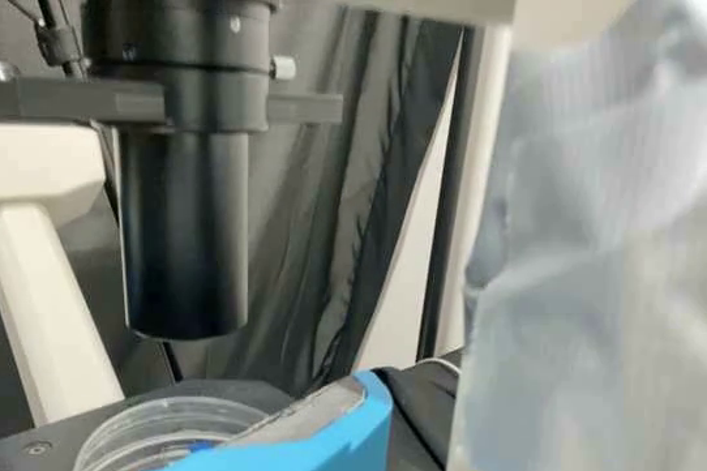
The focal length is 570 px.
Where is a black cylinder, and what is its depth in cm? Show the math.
Pixel: (183, 179)
Edges: (182, 338), (183, 133)
Apparent size = √((183 − 182)² + (338 − 133)²) = 205 px
Actual size ≈ 7.0 cm
Distance from the camera = focal length × actual size ÷ apparent size = 570 × 7.0 ÷ 205 = 19.5 cm
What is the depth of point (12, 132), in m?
0.361
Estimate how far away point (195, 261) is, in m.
0.196
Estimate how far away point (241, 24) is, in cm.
17.2
